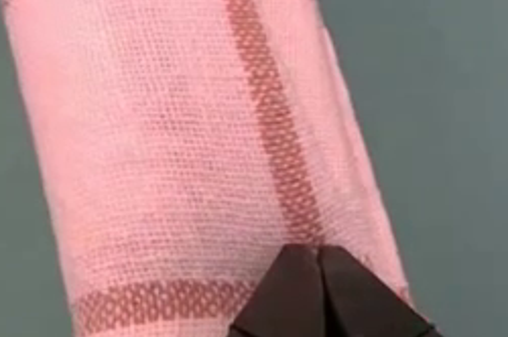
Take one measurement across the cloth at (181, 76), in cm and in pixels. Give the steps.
Actual span ≈ 6.2 cm
Endpoints: (26, 110), (330, 44)
Apparent span = sqrt((330 - 26)^2 + (110 - 44)^2) = 311 px
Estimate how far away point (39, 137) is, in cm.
12.8
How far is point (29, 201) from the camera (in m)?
0.163
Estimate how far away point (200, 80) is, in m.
0.117
